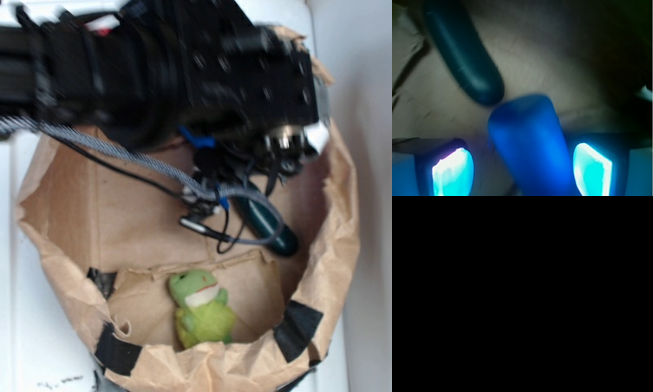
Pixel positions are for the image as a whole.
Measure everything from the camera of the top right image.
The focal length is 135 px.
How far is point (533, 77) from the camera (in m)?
0.094
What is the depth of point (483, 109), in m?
0.092
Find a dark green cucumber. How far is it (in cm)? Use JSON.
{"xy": [463, 57], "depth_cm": 7.2}
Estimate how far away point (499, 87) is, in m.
0.078
